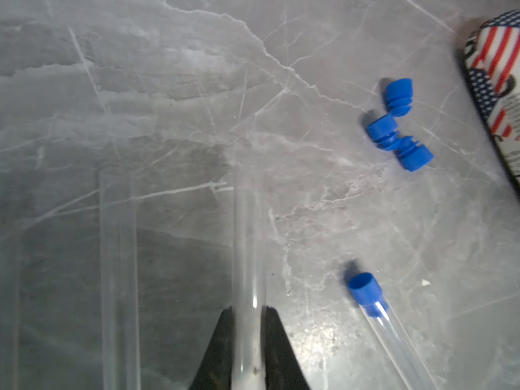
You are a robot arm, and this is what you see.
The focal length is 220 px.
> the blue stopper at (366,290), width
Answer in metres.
about 0.015 m
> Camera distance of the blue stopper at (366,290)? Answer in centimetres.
about 12.0 cm
